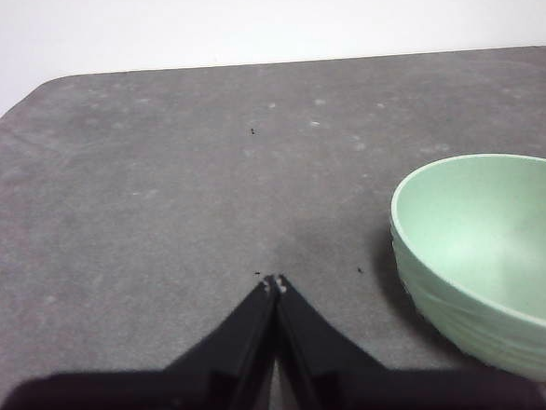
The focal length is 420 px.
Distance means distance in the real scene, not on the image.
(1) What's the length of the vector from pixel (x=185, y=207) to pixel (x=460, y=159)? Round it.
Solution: 23 centimetres
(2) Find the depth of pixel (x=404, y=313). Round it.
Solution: 27 centimetres
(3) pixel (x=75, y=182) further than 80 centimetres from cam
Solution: No
